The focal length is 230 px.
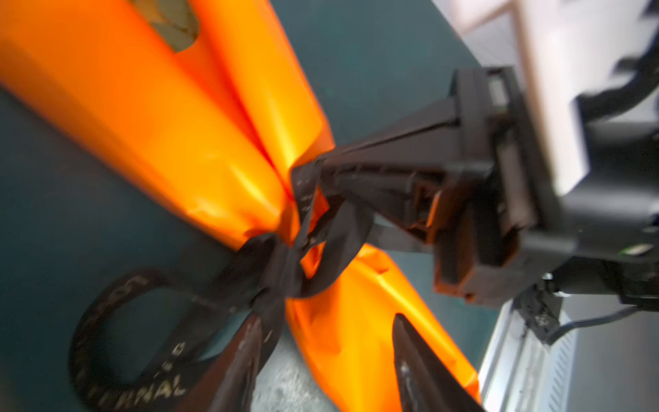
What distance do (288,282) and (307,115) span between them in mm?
98

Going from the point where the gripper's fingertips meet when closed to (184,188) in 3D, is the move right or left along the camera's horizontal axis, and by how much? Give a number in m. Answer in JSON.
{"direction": "left", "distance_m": 0.078}

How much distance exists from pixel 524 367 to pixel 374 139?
1.128ft

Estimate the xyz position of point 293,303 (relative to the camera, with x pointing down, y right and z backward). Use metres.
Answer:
(0.062, -0.021, -0.149)

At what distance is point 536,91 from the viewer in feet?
0.23

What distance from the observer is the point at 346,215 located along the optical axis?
0.466 feet

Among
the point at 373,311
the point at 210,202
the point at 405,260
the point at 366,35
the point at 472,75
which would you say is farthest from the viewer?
the point at 366,35

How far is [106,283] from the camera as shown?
153 millimetres

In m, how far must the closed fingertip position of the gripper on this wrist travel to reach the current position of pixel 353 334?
0.06

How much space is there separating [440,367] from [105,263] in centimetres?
20.2

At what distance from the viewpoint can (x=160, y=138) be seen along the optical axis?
118mm

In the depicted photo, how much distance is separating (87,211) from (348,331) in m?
0.19

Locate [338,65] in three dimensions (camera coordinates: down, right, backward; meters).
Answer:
(-0.165, 0.017, -0.303)

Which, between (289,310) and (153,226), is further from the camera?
(153,226)

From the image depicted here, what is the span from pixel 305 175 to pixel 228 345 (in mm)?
90

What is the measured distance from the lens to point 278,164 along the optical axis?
0.15 meters

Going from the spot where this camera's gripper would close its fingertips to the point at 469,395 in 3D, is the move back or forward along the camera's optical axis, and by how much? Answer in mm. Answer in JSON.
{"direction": "back", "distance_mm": 35}

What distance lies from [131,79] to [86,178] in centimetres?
10.2

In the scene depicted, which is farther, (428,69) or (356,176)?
(428,69)

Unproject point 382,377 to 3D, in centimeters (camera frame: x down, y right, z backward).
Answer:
(10.5, 3.6, -14.7)

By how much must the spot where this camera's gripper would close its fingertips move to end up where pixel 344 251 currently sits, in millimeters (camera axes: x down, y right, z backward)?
(-23, 12, -41)

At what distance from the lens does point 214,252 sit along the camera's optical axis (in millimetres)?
183

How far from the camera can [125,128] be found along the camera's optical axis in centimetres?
11.3

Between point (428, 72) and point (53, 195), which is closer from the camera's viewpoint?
point (53, 195)

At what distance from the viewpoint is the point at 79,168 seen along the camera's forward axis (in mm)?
164

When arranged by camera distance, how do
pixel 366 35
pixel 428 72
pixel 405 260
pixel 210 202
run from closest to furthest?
pixel 210 202 → pixel 405 260 → pixel 366 35 → pixel 428 72

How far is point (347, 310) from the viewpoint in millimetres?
148
